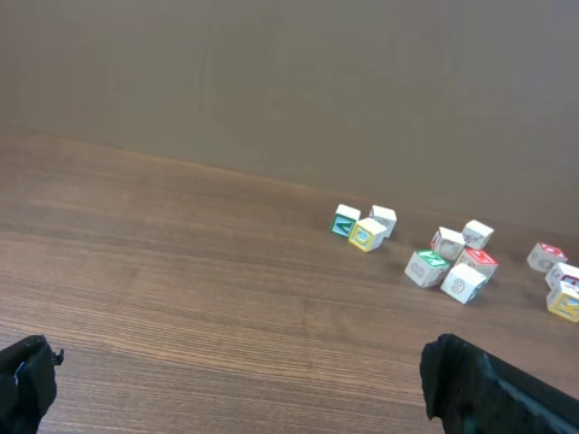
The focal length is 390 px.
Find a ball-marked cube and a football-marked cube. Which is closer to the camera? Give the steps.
Ball-marked cube: at (368, 233), depth ≈ 48.3 cm
Football-marked cube: at (427, 265), depth ≈ 43.7 cm
Compare the depths: 43.7 < 48.3
Answer: football-marked cube
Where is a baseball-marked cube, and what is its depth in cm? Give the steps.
Position in the image: (462, 285)
Edge pixels: (453, 298), (473, 268)
Span in pixels = √((473 - 453)² + (298 - 268)²) = 36 px
Actual span ≈ 3.9 cm
Depth = focal length × actual span / span in pixels = 390 × 3.9 / 36 = 42.2 cm
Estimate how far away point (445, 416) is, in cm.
9.1
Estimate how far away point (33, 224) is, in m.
0.409
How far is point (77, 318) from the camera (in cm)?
31.3
